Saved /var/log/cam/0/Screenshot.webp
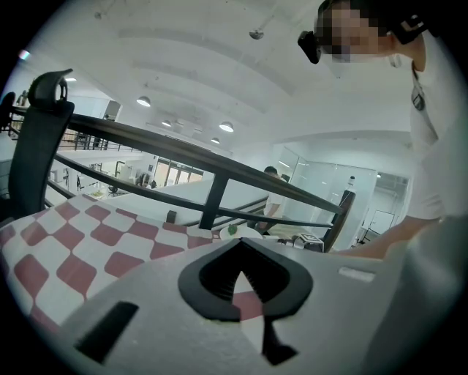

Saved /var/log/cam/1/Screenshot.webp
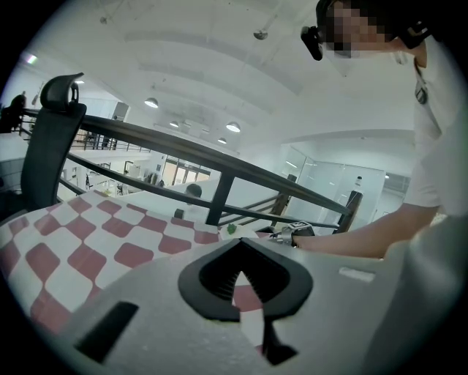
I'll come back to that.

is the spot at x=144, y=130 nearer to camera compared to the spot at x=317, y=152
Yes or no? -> yes
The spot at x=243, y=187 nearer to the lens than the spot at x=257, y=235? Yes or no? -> no
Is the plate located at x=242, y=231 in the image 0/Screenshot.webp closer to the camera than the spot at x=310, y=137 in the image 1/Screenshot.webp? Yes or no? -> yes
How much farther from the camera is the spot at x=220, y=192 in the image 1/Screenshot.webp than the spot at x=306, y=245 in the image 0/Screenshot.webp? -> 0.23m
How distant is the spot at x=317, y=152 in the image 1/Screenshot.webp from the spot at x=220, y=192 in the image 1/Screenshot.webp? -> 4.65m
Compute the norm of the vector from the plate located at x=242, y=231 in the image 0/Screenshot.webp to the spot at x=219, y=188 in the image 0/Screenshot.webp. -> 0.20m
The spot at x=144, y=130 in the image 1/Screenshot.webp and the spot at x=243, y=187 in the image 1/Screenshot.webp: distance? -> 2.01m
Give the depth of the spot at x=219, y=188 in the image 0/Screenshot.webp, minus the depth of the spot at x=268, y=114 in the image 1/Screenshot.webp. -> -3.43m
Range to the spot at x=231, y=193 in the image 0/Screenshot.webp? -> 2.21m
